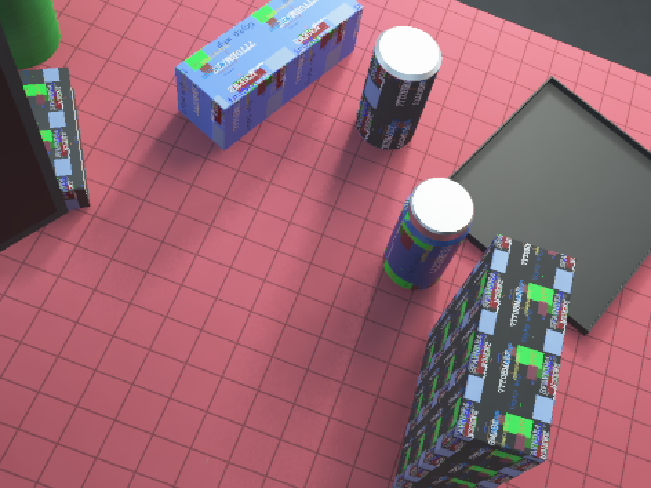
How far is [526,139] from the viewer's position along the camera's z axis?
863 mm

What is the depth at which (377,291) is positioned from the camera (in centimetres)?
75.5

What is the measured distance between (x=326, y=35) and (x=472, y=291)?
0.353 metres

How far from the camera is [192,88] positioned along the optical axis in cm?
76.7

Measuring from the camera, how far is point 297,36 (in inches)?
31.53

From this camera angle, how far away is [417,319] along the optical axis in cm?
74.7

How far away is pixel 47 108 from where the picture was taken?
30.10 inches

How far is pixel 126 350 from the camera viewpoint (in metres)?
0.697

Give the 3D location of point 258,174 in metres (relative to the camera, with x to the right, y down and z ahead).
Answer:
(-0.068, -0.071, 0.801)

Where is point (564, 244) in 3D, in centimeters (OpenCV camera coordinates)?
(25.5, 0.1, 80.5)

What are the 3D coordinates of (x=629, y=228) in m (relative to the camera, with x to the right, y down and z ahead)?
(0.334, -0.018, 0.826)

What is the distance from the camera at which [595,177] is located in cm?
85.2

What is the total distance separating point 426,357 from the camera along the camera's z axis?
2.318 ft
